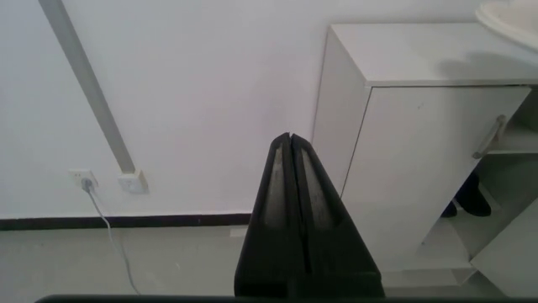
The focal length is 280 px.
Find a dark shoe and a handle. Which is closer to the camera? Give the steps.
Dark shoe: at (472, 198), depth ≈ 68.5 cm
Handle: at (490, 136), depth ≈ 41.1 cm
Comparison: 41.1 < 68.5
Closer to the camera: handle
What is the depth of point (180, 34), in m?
0.543
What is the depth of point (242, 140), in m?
0.729
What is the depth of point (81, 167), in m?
0.774
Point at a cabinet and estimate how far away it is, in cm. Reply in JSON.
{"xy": [403, 168], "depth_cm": 45.2}
